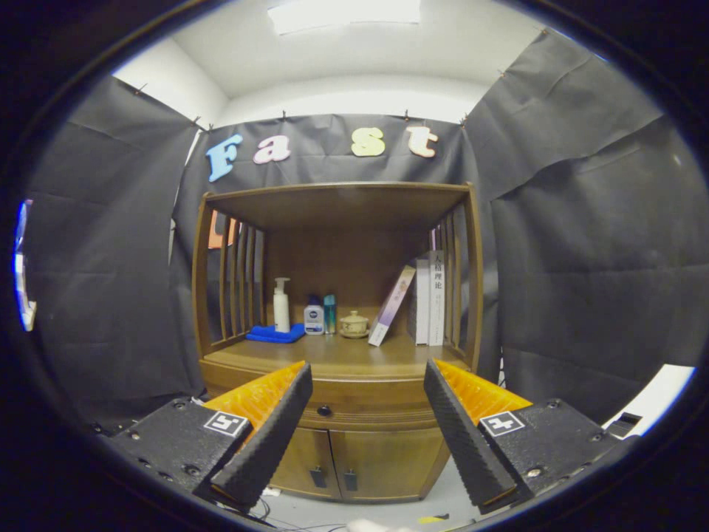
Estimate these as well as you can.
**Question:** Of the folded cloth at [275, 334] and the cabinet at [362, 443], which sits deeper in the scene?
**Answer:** The folded cloth

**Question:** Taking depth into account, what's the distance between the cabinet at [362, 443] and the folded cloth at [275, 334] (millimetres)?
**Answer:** 398 millimetres

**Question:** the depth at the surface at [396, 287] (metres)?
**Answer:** 0.60 metres

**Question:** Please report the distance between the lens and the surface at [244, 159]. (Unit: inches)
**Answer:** 51 inches

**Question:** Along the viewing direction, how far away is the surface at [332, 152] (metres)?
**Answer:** 1.30 metres

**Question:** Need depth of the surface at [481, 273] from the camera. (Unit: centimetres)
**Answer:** 39 centimetres

